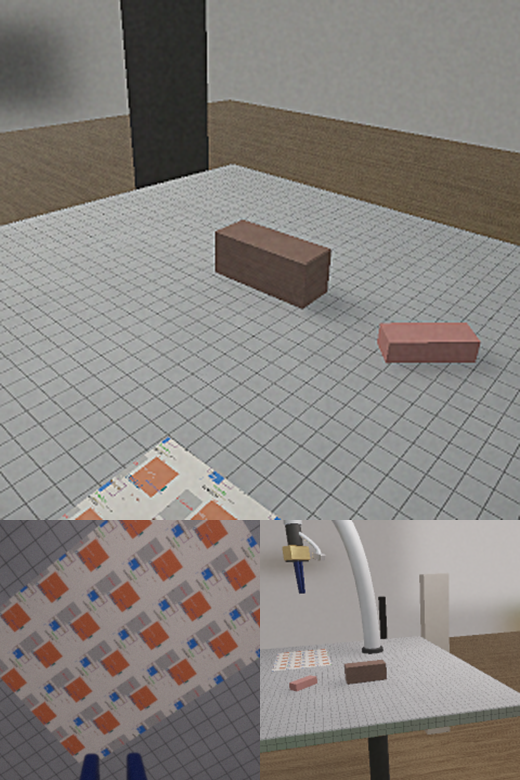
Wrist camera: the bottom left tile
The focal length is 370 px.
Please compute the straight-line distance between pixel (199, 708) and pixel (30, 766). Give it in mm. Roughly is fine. That's roughly 213 mm.
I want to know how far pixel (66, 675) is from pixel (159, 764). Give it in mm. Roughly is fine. 157 mm or so.
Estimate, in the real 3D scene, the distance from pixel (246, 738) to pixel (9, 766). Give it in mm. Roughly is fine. ~283 mm
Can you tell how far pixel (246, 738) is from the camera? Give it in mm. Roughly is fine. It's about 436 mm away.
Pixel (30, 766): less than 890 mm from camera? yes
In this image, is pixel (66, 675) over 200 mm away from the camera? yes
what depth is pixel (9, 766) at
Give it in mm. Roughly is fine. Close to 441 mm.
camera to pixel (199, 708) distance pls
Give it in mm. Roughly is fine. About 422 mm from the camera.
